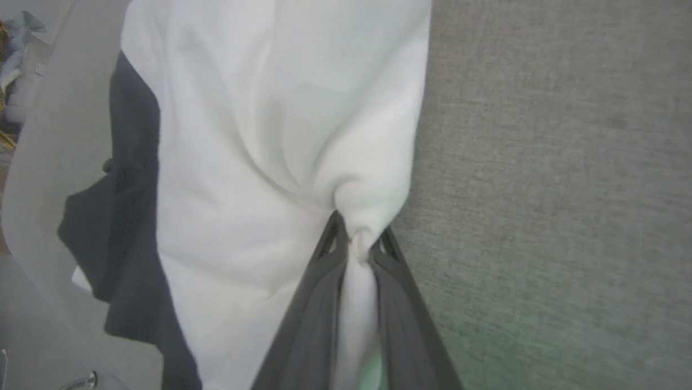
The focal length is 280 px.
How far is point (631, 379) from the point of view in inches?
2.80

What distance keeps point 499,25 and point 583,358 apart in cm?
11.4

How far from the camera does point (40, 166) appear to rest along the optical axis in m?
0.255

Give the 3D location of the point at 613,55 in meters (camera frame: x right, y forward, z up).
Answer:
(0.086, 0.084, 0.045)

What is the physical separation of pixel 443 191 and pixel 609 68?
6.4cm

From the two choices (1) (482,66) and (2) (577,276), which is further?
(1) (482,66)

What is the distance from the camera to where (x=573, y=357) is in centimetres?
7.8

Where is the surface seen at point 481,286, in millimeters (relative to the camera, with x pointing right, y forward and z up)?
(44, 89, -30)

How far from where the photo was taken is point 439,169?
0.099m

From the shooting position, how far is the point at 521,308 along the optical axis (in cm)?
8.5

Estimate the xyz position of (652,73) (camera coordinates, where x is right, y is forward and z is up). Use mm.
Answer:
(94, 79, 37)

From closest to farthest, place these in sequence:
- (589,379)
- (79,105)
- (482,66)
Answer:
(589,379)
(482,66)
(79,105)

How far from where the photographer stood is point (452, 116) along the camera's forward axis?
0.334ft

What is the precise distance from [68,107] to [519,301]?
370 mm

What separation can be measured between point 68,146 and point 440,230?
0.311m

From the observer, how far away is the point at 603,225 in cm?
7.8

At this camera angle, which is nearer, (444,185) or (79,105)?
(444,185)

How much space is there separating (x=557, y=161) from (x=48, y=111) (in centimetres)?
42.5

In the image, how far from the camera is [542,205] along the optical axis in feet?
0.278

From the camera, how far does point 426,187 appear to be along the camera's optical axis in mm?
99

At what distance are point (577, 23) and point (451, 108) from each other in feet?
0.163

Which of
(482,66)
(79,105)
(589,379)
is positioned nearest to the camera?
(589,379)

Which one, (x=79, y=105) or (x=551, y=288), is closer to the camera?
(x=551, y=288)
